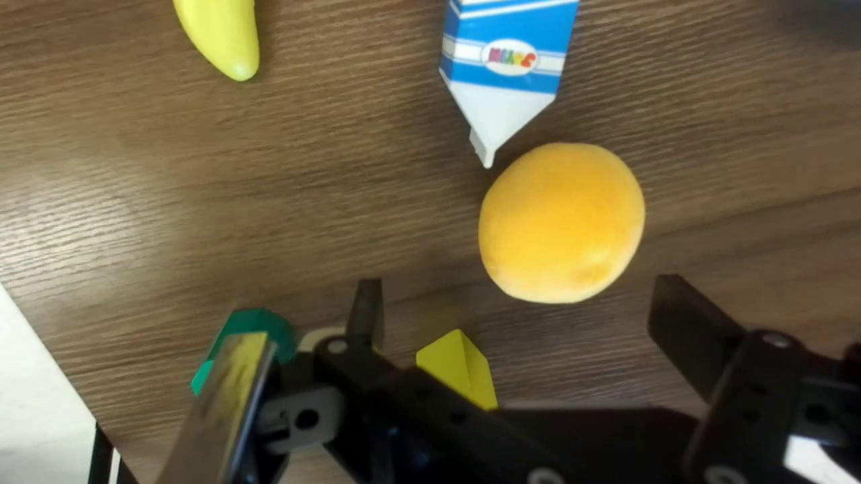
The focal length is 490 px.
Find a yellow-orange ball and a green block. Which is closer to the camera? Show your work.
Yellow-orange ball: at (563, 207), depth ≈ 18.3 cm
Green block: at (255, 320), depth ≈ 24.5 cm
Comparison: 18.3 < 24.5
Answer: yellow-orange ball
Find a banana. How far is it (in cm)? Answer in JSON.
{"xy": [216, 21], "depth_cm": 17.8}
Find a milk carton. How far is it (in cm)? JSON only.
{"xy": [506, 35], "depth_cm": 16.4}
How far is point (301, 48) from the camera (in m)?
0.202
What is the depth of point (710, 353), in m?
0.129
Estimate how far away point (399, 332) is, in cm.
26.8
